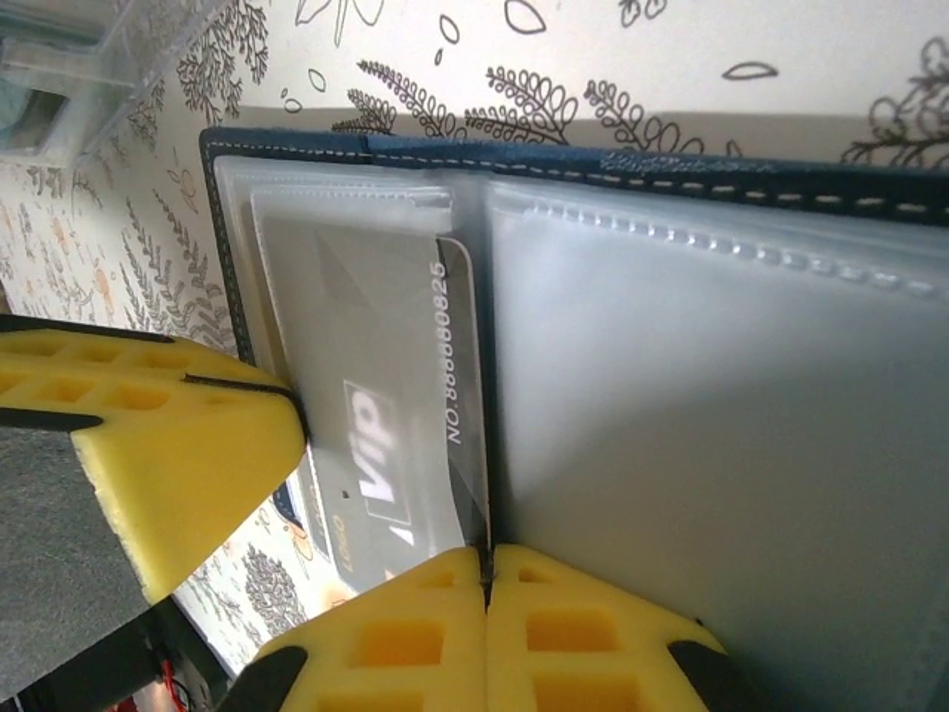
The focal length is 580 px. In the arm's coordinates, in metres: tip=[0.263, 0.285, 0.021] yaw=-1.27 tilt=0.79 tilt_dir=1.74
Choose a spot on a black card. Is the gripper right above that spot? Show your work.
Black card: at (378, 445)
Where the gripper would land: (499, 566)
Error right in the image ≈ -0.026 m
Error up in the image ≈ 0.015 m
Image right, in the arm's axes = (cos(yaw), sin(yaw)) = (cos(-1.27), sin(-1.27)) = (0.296, -0.955)
Image up, in the arm's axes = (-sin(yaw), cos(yaw)) = (0.955, 0.296)
Move = error right × image right + error up × image up = -0.026 × (0.296, -0.955) + 0.015 × (0.955, 0.296) = (0.007, 0.029) m
Target = tip + move = (0.263, 0.285) + (0.007, 0.029) = (0.270, 0.314) m
Distance to move = √(0.007² + 0.029²) = 0.030 m
Lined up (within 0.02 m)? 0.030 ≥ 0.02, so no
